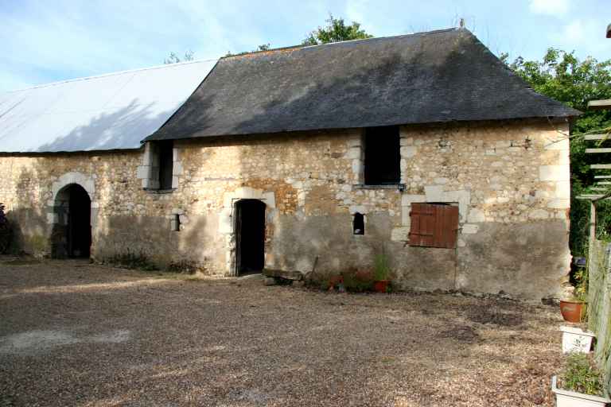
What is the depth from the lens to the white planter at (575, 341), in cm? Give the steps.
Edge pixels: (561, 336), (594, 336)
Real size parallel to the image plane ≈ 31.4 cm
Size in pixels = 594 − 561 = 33 px
Focal length ≈ 450 px
Depth = focal length × real size ÷ size in pixels = 450 × 31.4 ÷ 33 = 428.2 cm
